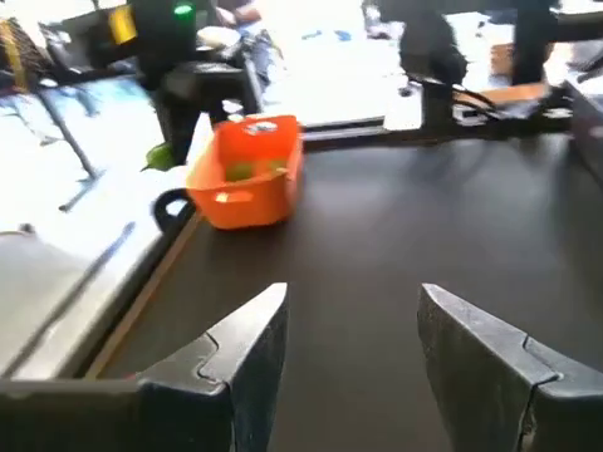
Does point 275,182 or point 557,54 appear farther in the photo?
point 557,54

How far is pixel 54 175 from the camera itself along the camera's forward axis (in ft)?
10.787

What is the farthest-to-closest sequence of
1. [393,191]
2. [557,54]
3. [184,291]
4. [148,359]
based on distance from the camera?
1. [557,54]
2. [393,191]
3. [184,291]
4. [148,359]

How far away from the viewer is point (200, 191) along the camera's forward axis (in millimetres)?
517

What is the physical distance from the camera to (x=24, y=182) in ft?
10.786

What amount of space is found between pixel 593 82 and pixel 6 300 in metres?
2.557

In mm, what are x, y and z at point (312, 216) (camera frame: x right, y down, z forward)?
(15, -13, 549)

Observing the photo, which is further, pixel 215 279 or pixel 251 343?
pixel 215 279

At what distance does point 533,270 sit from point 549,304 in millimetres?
45

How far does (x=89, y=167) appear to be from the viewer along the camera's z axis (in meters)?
3.035

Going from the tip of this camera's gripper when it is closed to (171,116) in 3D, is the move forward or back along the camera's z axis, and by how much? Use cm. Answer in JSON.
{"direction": "forward", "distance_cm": 25.2}

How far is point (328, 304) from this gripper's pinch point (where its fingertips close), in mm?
318

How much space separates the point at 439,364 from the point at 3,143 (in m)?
4.535

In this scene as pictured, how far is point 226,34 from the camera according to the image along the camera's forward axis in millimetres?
1969

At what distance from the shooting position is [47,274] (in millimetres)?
2233

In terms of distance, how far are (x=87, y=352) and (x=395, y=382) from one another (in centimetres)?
31.4

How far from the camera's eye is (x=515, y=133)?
594 millimetres

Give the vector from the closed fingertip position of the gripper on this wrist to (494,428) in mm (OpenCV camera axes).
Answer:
(18, 14, -42)

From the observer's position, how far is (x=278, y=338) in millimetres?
90

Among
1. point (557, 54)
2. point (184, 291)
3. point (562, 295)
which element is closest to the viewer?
point (562, 295)

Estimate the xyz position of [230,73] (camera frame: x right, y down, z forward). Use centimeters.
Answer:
(-5.8, -12.5, 33.5)

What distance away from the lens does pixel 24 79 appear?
6.696 feet

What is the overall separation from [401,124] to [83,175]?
308.9 cm

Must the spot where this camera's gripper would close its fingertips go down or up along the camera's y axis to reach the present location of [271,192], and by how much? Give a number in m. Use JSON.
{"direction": "up", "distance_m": 0.062}

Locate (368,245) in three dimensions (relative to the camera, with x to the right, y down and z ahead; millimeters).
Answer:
(79, 23, 476)

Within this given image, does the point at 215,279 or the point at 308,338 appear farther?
the point at 215,279

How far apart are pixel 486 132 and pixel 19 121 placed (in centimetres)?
412.0
